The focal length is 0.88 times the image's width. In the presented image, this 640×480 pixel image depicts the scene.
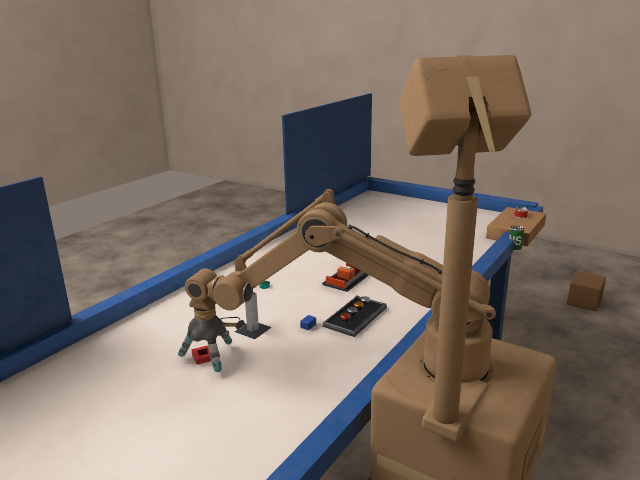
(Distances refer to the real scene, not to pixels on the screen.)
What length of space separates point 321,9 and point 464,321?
4.66m

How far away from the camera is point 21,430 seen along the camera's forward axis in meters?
1.39

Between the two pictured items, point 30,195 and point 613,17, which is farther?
point 613,17

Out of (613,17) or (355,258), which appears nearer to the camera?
(355,258)

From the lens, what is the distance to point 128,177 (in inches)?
256.11

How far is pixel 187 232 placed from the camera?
5.00 meters

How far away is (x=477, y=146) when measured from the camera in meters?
0.99

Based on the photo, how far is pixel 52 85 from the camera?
5.54 m

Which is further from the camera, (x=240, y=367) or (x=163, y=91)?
(x=163, y=91)

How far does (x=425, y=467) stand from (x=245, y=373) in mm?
568

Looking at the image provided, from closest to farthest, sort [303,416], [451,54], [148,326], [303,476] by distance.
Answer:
[303,476], [303,416], [148,326], [451,54]

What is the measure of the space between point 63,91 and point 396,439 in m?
5.50

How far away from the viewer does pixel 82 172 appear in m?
6.00

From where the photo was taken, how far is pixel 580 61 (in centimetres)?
412.6

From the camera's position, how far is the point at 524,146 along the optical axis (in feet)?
14.90

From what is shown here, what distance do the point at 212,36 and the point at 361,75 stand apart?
1.83m

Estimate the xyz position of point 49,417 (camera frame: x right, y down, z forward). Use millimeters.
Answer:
(-685, 450, 1432)

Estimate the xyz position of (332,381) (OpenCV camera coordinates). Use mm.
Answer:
(34, 388, 1550)

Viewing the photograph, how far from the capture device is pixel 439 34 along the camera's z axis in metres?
4.63

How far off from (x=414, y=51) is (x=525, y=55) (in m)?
0.92

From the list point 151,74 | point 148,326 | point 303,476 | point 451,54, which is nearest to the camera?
point 303,476

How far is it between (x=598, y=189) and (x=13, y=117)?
16.885 ft

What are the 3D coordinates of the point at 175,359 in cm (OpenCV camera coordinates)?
(-42.5, 35.1, 166.2)
